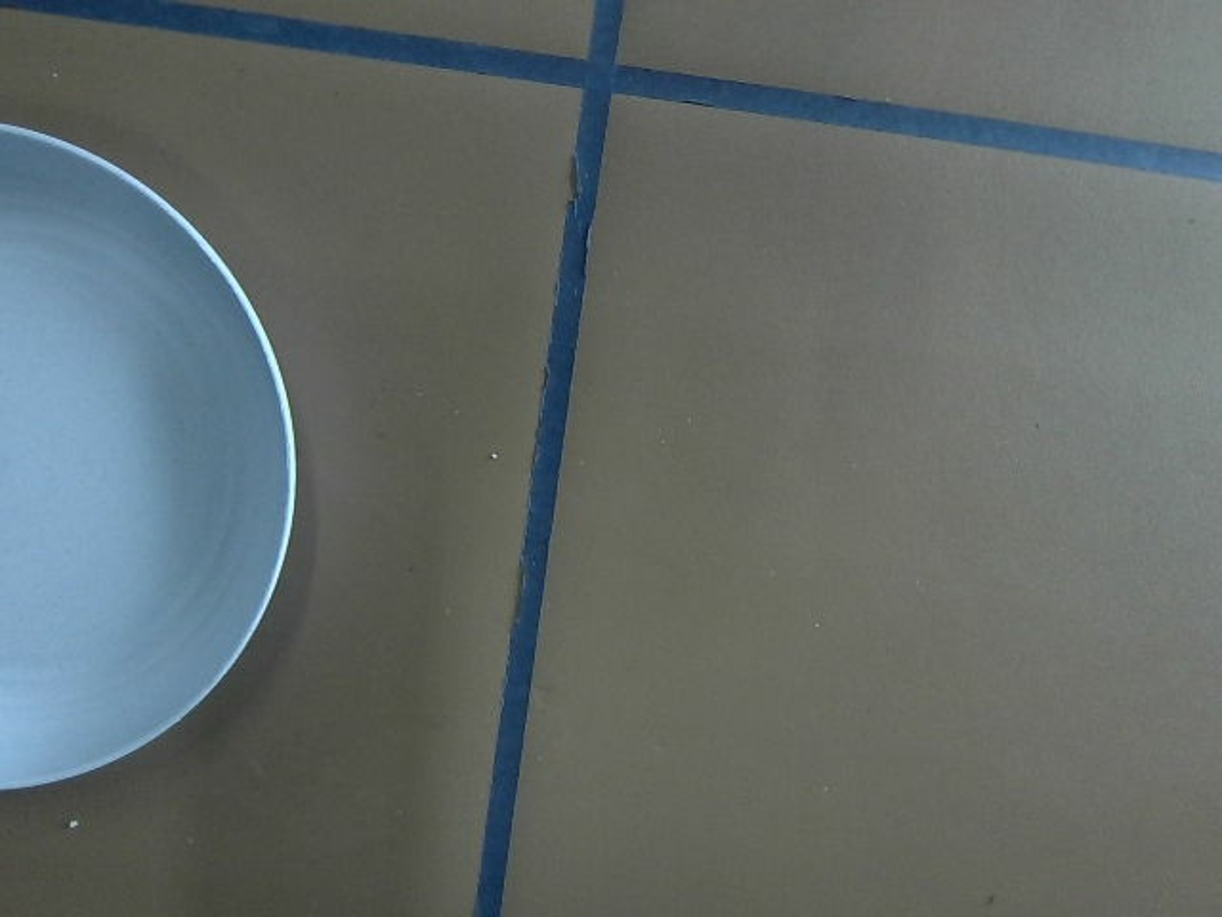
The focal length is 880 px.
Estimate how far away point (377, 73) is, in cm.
31.3
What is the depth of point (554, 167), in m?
0.317
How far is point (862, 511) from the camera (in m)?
0.332
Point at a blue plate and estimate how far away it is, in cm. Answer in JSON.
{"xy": [117, 461], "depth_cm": 31.9}
